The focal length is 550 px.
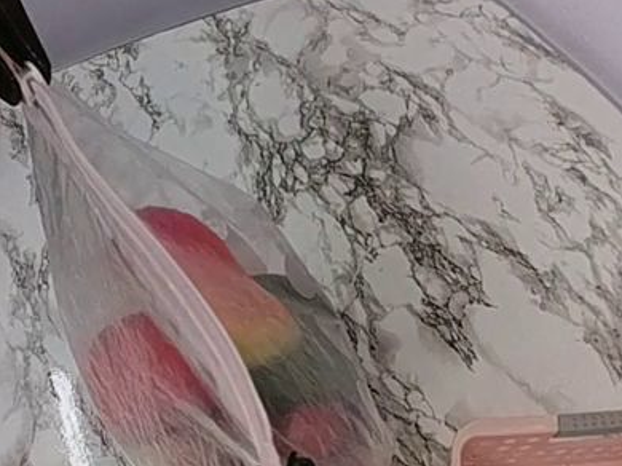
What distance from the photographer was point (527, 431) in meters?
0.288

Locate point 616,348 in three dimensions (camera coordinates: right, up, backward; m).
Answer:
(0.249, -0.095, -0.395)

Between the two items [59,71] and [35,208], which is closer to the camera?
[35,208]

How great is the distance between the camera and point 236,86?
1.964 ft

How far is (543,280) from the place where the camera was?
0.437 metres

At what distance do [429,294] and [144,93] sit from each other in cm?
39.6

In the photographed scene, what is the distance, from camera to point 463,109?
557 millimetres

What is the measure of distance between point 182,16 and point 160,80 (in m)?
0.182

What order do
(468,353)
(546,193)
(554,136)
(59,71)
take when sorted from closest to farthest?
(468,353), (546,193), (554,136), (59,71)

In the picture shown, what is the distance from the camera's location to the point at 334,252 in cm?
46.5

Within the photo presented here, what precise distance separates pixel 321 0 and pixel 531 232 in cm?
42.5

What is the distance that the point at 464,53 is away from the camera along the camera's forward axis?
611mm

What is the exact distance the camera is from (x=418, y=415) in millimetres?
381

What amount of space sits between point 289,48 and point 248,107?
0.112m

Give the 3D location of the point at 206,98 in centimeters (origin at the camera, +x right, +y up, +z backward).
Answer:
(-11.5, 14.9, -59.1)

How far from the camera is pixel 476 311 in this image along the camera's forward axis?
0.425m

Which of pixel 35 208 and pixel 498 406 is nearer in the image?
pixel 498 406

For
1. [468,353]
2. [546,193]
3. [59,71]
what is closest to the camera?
[468,353]

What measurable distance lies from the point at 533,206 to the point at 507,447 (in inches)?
9.63

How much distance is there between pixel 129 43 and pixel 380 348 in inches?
20.28

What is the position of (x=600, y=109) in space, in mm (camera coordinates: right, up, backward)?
(325, 133, -548)

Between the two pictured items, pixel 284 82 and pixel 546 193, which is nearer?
pixel 546 193

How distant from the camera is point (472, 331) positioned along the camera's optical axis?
41.5 cm
